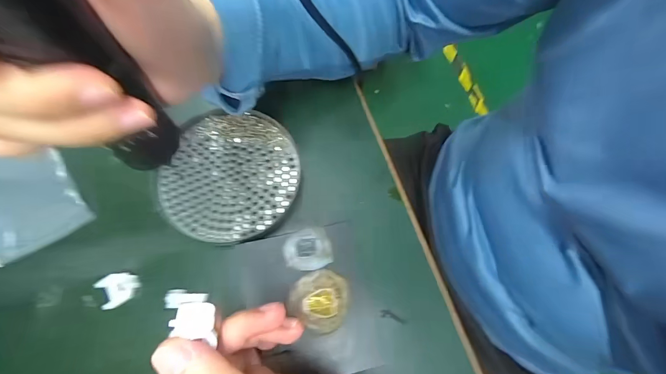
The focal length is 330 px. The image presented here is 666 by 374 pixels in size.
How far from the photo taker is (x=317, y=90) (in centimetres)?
30.8

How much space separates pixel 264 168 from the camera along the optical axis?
10.94 inches

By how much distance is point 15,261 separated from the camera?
250 millimetres

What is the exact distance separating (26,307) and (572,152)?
1.409 ft

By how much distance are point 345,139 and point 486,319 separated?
10.12 inches

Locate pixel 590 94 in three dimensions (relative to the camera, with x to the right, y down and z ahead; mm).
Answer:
(179, -65, 228)

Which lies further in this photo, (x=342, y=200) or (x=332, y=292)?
(x=342, y=200)

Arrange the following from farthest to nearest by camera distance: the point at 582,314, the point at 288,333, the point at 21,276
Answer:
the point at 582,314 > the point at 21,276 > the point at 288,333

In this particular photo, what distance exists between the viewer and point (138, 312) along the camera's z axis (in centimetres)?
24.4

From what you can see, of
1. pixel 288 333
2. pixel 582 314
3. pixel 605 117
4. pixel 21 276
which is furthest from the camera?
pixel 582 314

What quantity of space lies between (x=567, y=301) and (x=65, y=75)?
0.388m

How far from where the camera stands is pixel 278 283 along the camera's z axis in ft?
0.784

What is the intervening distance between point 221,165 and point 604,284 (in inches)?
12.94

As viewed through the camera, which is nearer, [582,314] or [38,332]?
[38,332]

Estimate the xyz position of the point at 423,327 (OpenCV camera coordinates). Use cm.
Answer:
(7.2, 11.3, 26.3)

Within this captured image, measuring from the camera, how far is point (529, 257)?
31.7 centimetres

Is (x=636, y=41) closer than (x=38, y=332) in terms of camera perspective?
Yes

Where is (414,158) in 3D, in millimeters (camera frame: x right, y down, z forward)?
(125, -44, 502)

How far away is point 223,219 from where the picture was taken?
10.29 inches

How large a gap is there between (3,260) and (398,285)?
31.1 cm

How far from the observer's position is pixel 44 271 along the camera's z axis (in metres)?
0.250

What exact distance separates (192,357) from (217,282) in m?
0.112

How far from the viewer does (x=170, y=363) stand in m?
0.136
